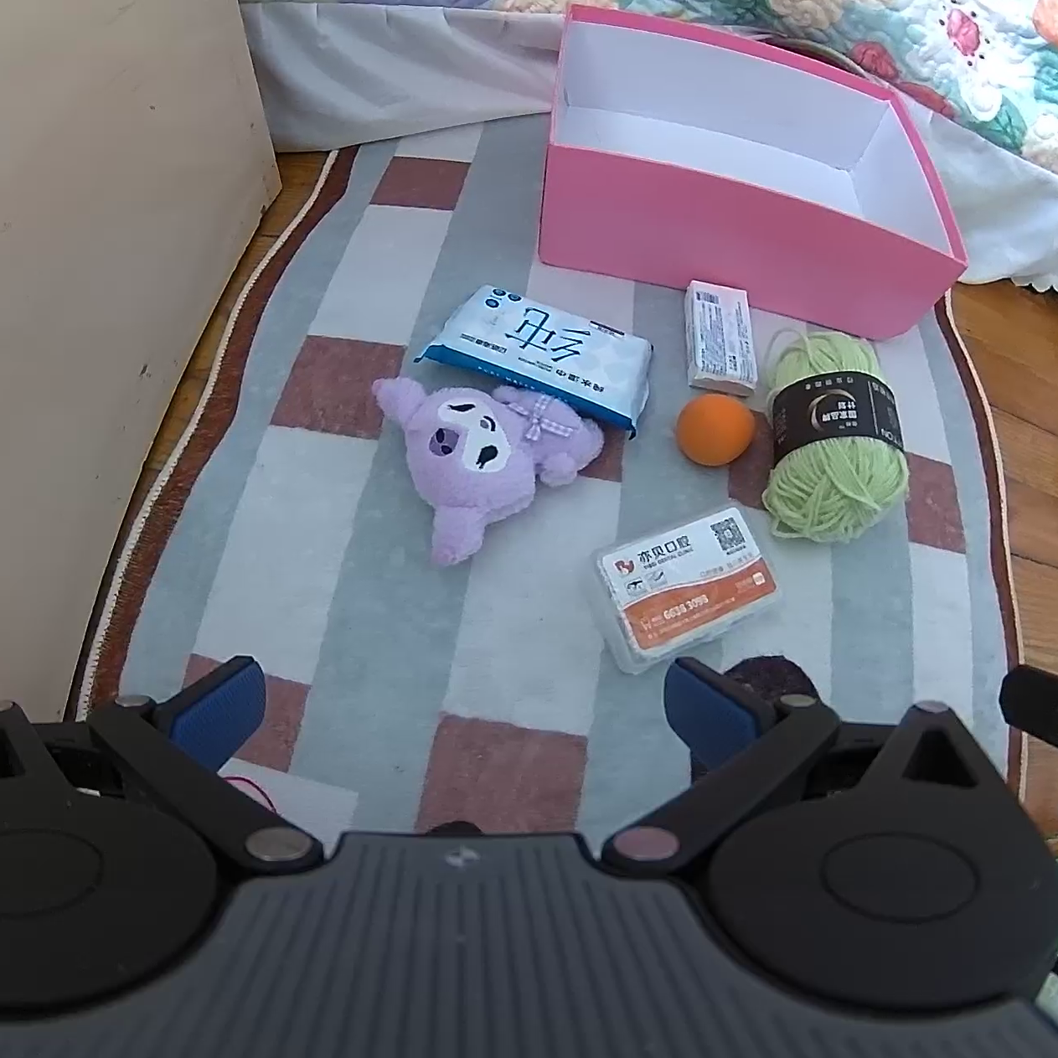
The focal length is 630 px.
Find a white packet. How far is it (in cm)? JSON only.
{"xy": [547, 349], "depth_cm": 33.6}
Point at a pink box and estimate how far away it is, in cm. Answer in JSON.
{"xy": [714, 157], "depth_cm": 43.4}
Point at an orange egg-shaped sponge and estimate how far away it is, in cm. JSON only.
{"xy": [714, 429], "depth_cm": 31.1}
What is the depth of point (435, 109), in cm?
44.5
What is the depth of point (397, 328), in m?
0.378
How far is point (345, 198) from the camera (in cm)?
43.5
